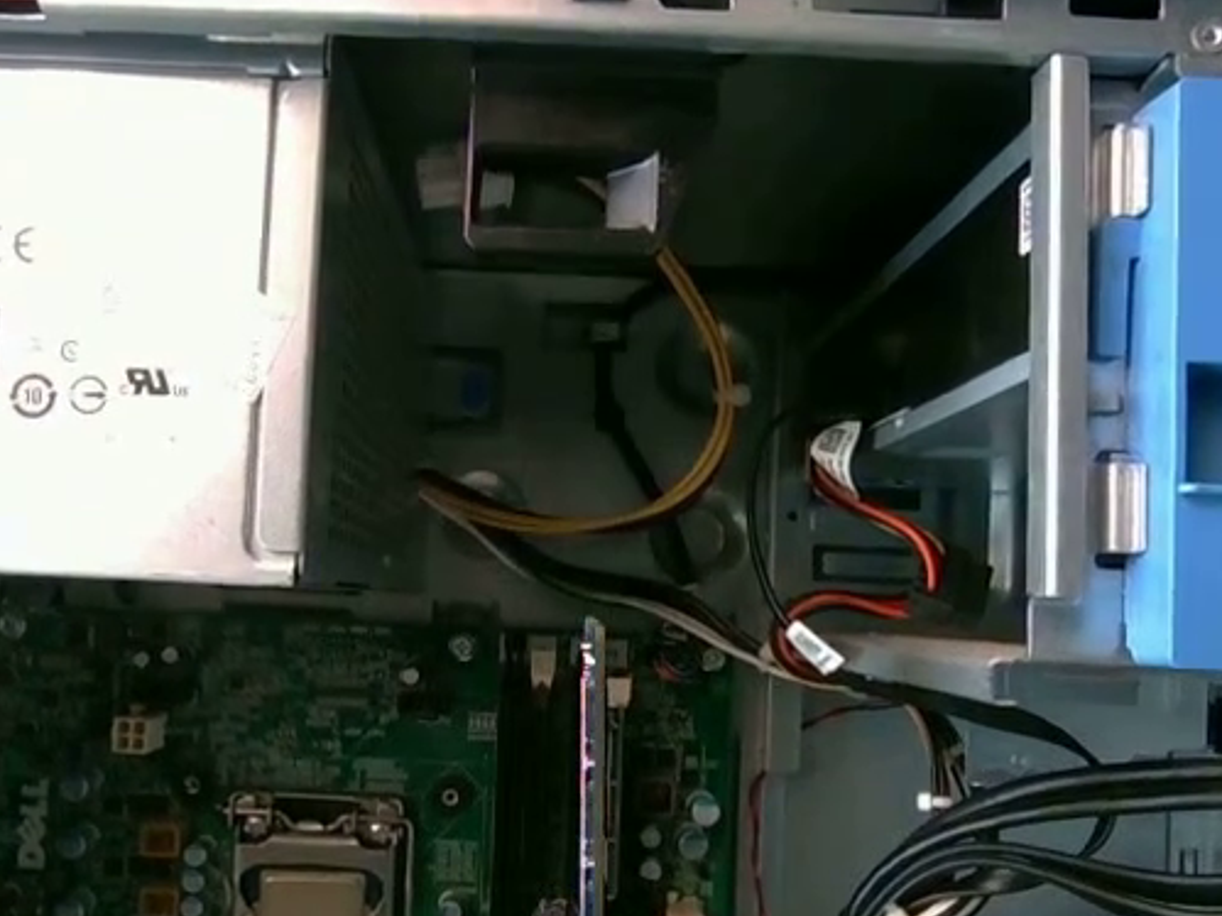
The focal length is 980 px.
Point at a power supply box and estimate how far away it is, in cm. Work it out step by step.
Position in the image: (86, 329)
Edges: (77, 577), (92, 70)
Apparent size = sqrt((92 - 77)^2 + (577 - 70)^2) = 507 px
Actual size ≈ 7.5 cm
Distance from the camera = focal length * actual size / apparent size = 980 * 7.5 / 507 = 14.5 cm
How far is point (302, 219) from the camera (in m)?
0.142
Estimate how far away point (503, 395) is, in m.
0.296
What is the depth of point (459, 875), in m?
0.278
